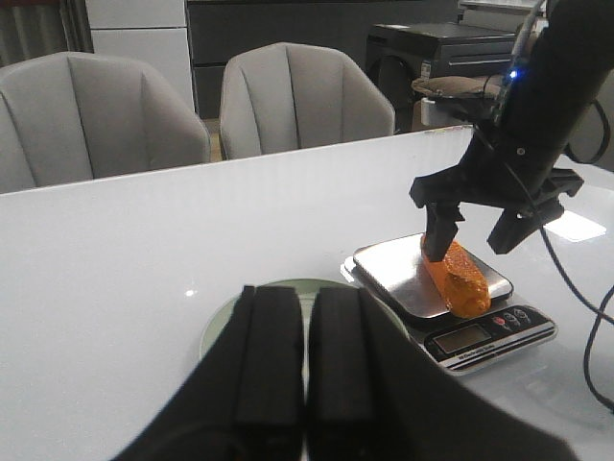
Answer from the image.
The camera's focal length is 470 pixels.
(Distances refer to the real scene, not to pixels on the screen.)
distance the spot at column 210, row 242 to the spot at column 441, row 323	34 centimetres
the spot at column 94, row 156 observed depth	110 centimetres
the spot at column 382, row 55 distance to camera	236 centimetres
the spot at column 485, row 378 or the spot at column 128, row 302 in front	the spot at column 485, row 378
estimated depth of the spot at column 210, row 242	66 centimetres
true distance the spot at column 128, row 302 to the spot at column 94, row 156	67 centimetres
